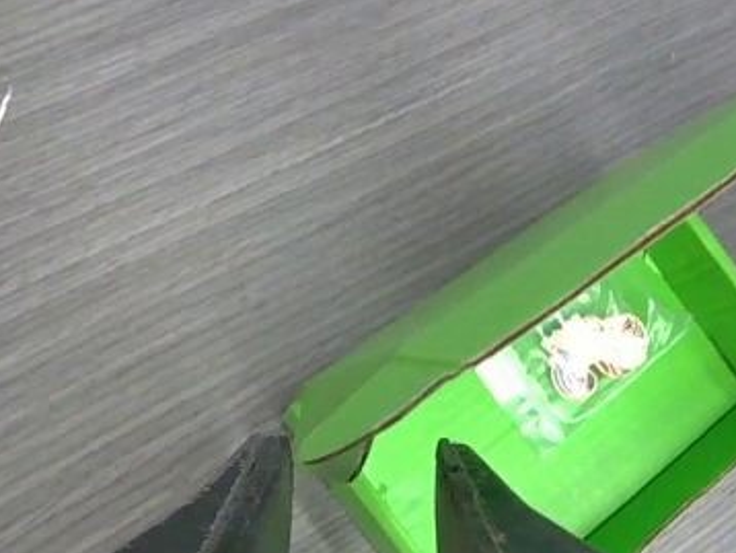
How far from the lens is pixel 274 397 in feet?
0.71

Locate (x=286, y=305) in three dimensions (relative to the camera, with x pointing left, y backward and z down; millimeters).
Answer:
(22, -224, 8)

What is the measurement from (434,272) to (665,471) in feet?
0.29

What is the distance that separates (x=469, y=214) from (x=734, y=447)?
4.02 inches

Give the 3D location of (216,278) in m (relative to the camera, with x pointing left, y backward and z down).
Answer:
(0.041, -0.223, 0.001)

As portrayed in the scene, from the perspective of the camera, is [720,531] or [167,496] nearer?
[167,496]

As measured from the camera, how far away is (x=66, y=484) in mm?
198

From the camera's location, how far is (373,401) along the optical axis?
12.0cm

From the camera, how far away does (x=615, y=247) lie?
123 mm

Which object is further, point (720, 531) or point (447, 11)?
point (447, 11)

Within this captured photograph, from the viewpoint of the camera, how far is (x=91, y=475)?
200mm

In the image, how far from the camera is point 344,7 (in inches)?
10.14

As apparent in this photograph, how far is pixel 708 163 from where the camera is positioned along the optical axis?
134 mm

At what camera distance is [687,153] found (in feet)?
0.47

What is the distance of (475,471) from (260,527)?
0.04 metres

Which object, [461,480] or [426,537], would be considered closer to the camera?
[461,480]

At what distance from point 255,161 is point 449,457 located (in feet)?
0.43

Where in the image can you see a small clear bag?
(595, 350)
